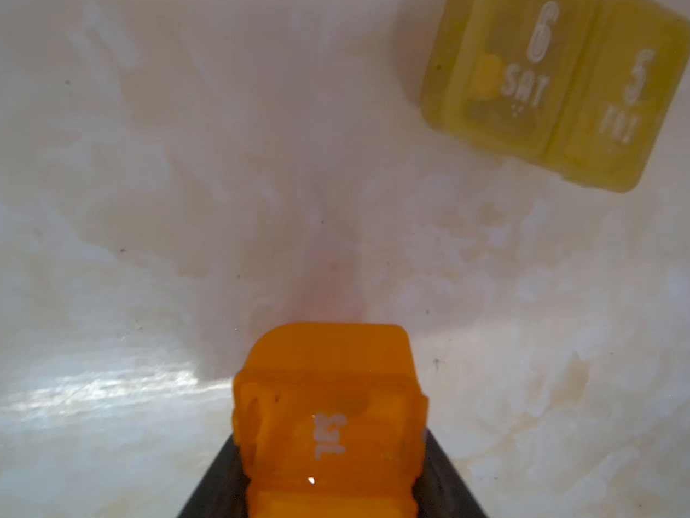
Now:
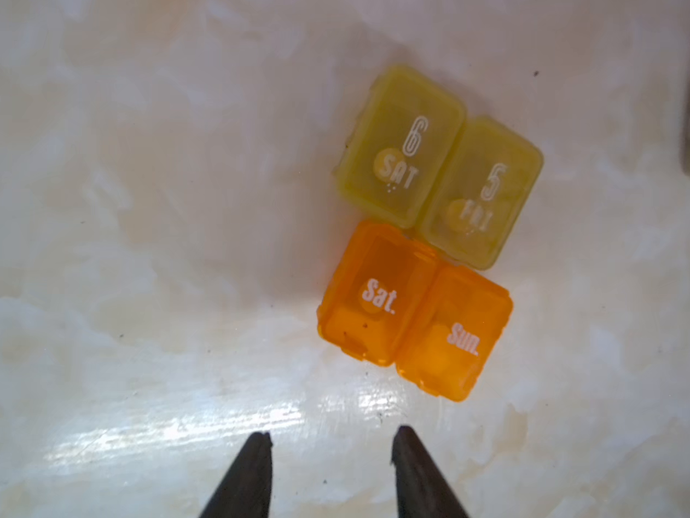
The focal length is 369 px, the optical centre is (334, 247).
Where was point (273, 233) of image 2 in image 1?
[331, 125]
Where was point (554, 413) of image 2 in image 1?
[617, 362]
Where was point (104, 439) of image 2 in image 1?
[96, 384]
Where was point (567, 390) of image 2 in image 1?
[634, 338]
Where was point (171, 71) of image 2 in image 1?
out of view
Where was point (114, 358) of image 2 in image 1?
[112, 280]
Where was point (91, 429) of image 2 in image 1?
[79, 371]
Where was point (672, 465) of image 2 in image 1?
out of view
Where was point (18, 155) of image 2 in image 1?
out of view
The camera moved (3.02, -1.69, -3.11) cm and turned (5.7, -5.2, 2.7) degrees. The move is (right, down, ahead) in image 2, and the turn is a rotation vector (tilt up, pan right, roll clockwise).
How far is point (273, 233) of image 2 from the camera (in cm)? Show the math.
Match in image 1: (331, 125)
Lens distortion: small, but non-square pixels can throw off triangulation
Estimated depth ≈ 13.7 cm
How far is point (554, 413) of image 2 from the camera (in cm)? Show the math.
Match in image 1: (617, 362)
Lens distortion: small, but non-square pixels can throw off triangulation
Estimated depth ≈ 16.0 cm
